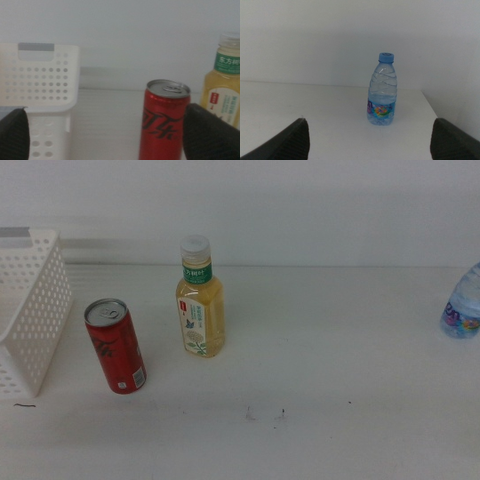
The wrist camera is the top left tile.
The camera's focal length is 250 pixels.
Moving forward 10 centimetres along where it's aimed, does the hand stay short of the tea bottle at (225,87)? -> yep
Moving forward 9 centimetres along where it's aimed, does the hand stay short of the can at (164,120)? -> yep
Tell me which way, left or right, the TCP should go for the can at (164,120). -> right
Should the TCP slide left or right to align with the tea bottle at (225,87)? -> right
